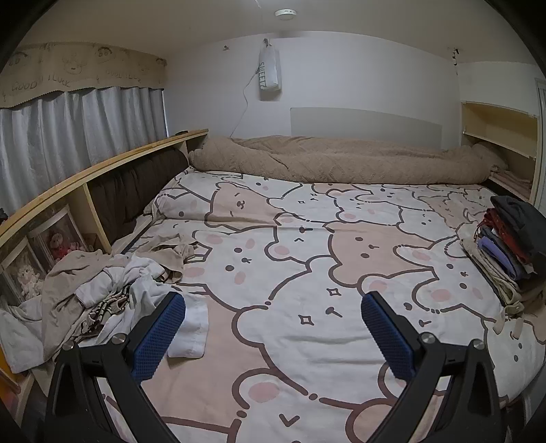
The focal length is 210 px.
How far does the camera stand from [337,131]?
1.217 metres

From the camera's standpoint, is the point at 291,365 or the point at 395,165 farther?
the point at 395,165

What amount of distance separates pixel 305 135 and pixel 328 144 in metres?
0.196

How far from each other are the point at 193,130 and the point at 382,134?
4.032ft

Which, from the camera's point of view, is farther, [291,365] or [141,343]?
[291,365]

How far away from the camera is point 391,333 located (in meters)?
0.071

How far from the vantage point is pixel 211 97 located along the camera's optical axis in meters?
1.194

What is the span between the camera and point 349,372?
252 mm

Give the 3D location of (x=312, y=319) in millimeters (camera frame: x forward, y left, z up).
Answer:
(372, -77, -189)

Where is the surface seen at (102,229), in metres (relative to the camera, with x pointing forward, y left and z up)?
(0.483, 0.518, -0.015)

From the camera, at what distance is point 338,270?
0.492 meters

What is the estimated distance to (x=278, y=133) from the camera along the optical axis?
1279 mm

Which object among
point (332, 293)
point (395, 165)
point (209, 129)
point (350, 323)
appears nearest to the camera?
point (350, 323)

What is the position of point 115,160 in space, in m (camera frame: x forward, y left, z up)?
(0.531, 0.517, 0.210)

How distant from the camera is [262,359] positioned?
0.296 m

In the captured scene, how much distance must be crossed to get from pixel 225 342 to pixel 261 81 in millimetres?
1275

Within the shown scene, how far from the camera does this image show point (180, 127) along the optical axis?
1302 millimetres

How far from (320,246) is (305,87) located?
106.0cm

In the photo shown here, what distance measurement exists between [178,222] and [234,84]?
99.1 cm

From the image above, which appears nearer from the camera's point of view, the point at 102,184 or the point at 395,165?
the point at 102,184

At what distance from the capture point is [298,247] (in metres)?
0.601

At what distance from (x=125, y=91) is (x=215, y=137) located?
0.646 meters

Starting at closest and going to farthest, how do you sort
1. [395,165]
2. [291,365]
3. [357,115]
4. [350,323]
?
[291,365] < [350,323] < [395,165] < [357,115]
